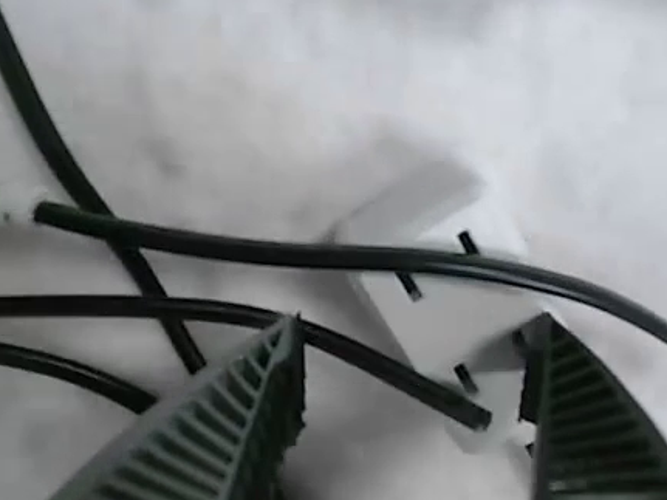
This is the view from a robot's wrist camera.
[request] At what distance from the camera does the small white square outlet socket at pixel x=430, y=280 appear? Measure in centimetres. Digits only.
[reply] 12.7
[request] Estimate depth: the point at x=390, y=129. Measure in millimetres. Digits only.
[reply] 128
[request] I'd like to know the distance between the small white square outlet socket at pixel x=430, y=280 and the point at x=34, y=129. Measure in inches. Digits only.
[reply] 2.9
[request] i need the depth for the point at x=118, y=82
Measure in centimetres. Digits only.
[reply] 12.2
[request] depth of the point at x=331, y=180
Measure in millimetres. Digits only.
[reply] 132
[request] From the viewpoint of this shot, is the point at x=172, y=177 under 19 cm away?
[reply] Yes
